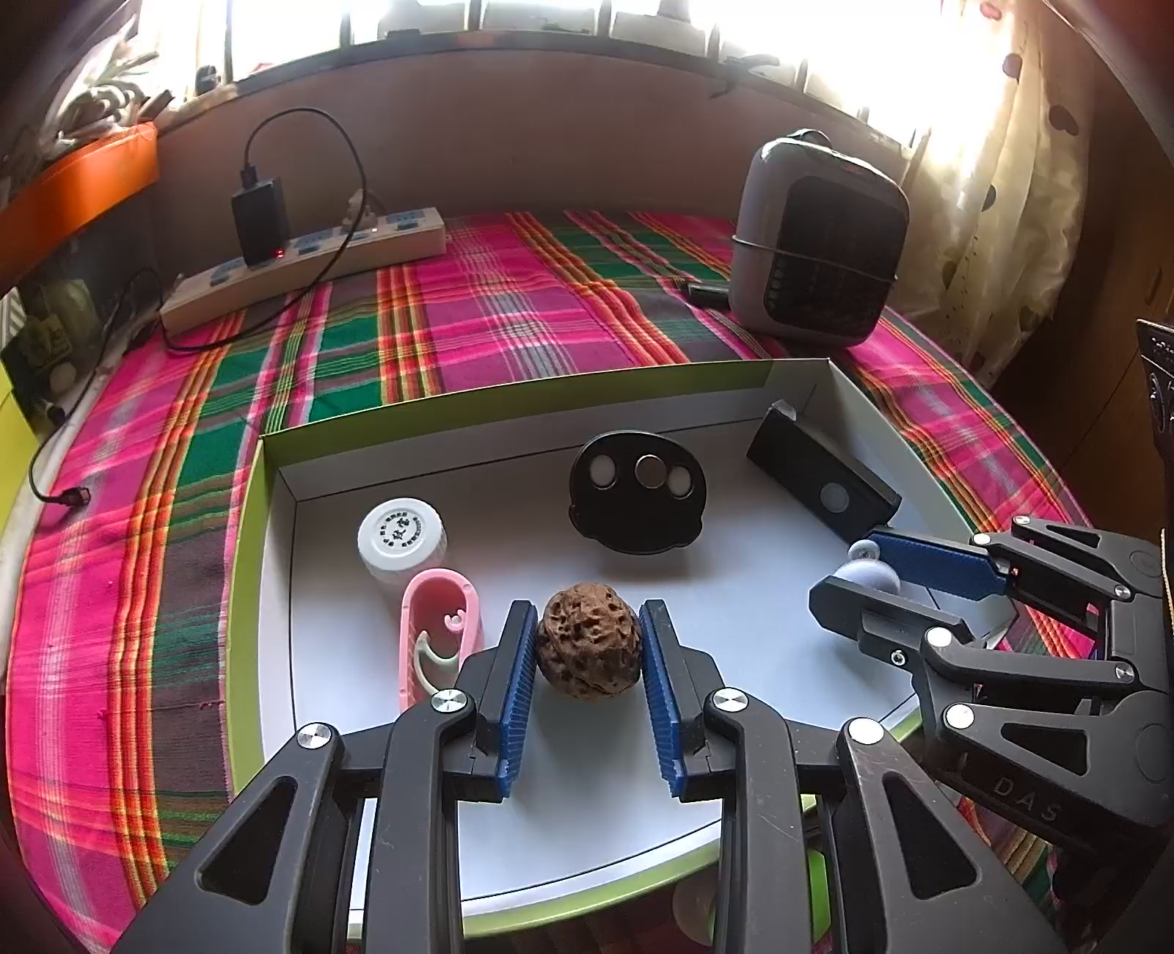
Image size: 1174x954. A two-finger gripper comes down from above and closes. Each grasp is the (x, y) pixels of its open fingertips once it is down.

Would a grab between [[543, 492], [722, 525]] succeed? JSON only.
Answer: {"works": true}

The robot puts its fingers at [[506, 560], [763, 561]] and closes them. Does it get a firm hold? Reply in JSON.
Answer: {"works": false, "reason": "slips"}

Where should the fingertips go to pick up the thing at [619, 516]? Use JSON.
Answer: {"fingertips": [[543, 506], [717, 503]]}

